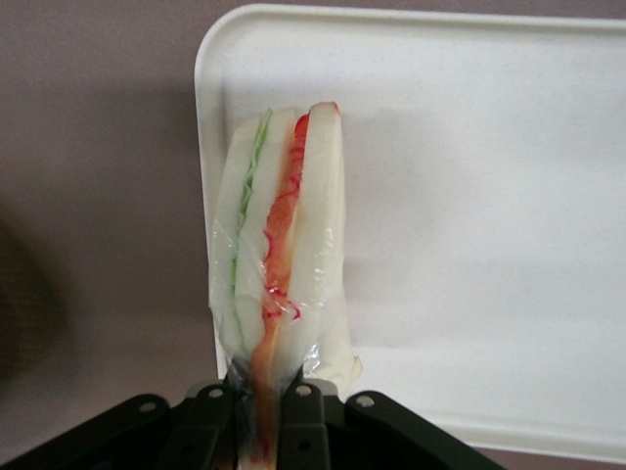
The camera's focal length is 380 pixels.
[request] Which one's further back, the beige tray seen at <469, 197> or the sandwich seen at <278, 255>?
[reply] The beige tray.
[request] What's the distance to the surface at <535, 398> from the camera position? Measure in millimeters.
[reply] 263 millimeters.
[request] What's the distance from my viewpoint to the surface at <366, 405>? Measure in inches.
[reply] 4.3 inches.
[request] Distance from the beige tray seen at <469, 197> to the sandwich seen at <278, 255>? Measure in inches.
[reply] 5.1 inches.
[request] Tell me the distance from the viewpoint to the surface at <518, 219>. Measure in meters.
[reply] 0.211 meters.
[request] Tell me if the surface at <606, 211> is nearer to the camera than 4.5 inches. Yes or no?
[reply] No.
